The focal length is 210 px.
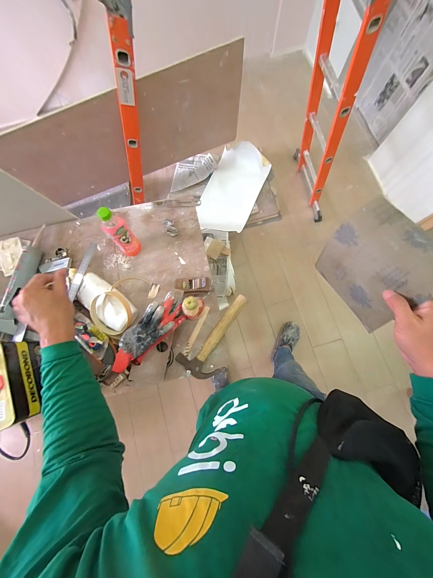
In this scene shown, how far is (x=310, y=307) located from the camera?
1.500 meters

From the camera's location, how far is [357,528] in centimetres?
17.4

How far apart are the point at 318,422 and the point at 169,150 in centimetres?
168.6

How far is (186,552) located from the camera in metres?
0.162

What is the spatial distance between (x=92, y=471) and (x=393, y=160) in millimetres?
2141

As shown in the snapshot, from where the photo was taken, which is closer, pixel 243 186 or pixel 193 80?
pixel 193 80

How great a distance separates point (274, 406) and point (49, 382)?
1.242 ft

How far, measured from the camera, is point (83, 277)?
0.661 meters

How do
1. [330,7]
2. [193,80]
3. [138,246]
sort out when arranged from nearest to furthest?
[138,246] → [330,7] → [193,80]

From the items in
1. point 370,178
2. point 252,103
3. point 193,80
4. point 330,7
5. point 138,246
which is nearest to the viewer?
point 138,246

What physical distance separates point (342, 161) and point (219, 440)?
6.914 feet

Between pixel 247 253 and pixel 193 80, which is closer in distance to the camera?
pixel 193 80

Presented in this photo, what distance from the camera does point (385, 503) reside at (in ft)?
0.655

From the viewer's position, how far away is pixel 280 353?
1252 millimetres

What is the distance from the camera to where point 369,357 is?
1.311 metres

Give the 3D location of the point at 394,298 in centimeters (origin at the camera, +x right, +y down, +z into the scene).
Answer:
(29.4, 1.6, 35.4)

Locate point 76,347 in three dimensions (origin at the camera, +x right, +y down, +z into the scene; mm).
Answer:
(-267, 111, 409)

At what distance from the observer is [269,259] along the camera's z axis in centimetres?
156.6

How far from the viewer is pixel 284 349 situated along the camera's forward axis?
4.173ft

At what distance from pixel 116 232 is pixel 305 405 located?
1.917 ft

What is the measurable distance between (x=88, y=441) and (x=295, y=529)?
330 millimetres

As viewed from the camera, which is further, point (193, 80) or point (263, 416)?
point (193, 80)

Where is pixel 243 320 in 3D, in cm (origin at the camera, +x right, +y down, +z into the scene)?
(17.6, 20.6, 141.7)
